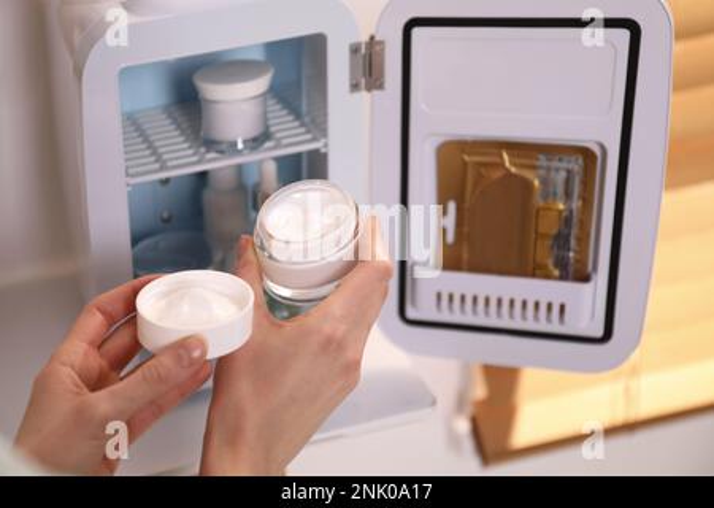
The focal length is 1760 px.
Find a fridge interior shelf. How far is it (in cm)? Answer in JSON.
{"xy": [186, 150], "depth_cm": 107.4}
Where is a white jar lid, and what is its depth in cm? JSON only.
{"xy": [195, 311], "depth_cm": 94.1}
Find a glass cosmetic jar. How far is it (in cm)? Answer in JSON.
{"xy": [307, 242], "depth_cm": 97.3}
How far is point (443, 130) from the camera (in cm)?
107.4
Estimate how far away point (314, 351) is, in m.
0.95
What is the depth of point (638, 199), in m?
1.07
